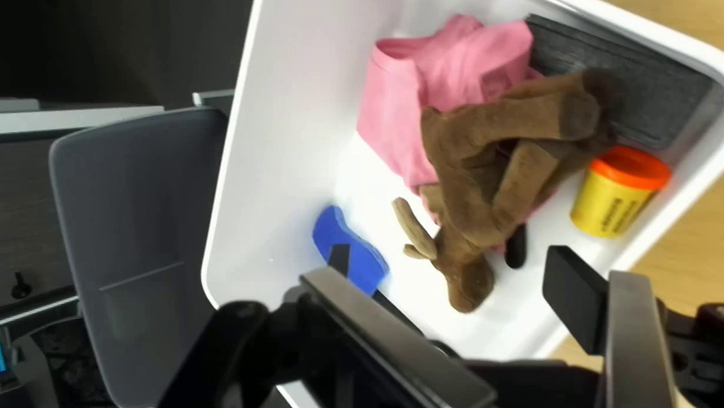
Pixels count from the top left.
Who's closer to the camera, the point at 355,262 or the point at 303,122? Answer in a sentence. The point at 303,122 is nearer.
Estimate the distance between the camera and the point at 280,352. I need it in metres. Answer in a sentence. I'd estimate 0.111 m.
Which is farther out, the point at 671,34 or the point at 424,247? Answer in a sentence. The more distant is the point at 424,247.
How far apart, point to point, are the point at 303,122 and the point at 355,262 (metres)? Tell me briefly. Just about 0.173 m.
